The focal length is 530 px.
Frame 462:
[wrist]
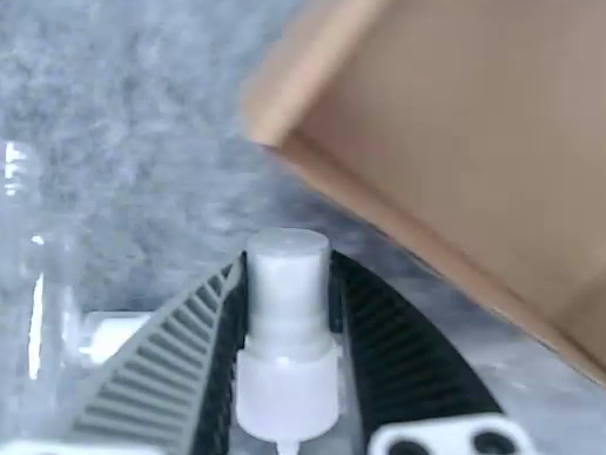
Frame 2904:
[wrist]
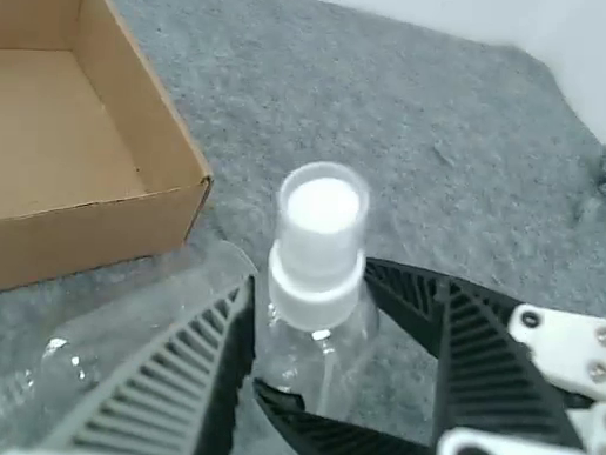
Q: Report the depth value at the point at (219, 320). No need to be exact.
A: Approximately 11 cm
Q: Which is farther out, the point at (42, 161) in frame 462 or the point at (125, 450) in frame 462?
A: The point at (42, 161) in frame 462
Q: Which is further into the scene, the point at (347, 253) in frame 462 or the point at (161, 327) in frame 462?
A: The point at (347, 253) in frame 462
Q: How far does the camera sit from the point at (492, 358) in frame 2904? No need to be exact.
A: Approximately 9 cm
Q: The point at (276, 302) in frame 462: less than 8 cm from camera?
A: No
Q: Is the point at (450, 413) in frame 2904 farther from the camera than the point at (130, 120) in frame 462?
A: No
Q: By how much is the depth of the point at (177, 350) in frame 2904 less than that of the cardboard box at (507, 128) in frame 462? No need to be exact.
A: 5 cm
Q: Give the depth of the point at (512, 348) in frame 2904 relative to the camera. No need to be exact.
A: Approximately 9 cm
